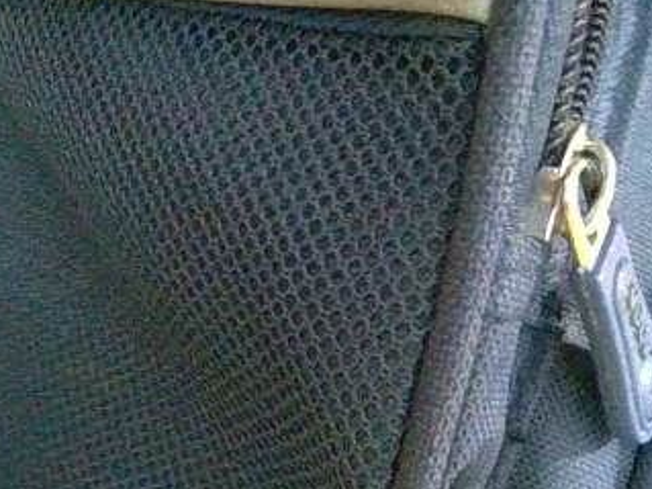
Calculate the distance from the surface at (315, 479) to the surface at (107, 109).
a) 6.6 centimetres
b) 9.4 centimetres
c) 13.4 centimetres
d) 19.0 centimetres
a) 6.6 centimetres
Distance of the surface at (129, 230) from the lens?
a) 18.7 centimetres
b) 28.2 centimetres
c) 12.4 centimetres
c) 12.4 centimetres
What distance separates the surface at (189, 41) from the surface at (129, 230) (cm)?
2.9 centimetres
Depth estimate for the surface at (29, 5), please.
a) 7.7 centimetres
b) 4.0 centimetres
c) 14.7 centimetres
c) 14.7 centimetres
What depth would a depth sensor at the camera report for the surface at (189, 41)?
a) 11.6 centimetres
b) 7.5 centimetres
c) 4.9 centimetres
a) 11.6 centimetres
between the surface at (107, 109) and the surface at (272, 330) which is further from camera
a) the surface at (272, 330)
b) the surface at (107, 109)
b) the surface at (107, 109)
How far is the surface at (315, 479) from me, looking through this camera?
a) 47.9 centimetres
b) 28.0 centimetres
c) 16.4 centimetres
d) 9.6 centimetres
d) 9.6 centimetres
